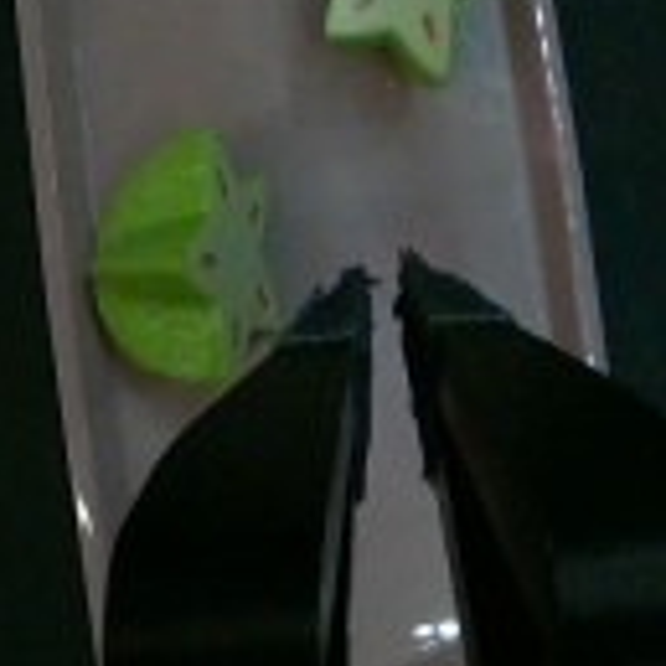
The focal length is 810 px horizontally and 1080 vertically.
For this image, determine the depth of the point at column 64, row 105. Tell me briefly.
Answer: Approximately 22.2 cm.
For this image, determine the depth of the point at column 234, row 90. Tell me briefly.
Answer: Approximately 22.7 cm.
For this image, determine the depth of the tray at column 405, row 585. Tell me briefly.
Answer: Approximately 23.0 cm.
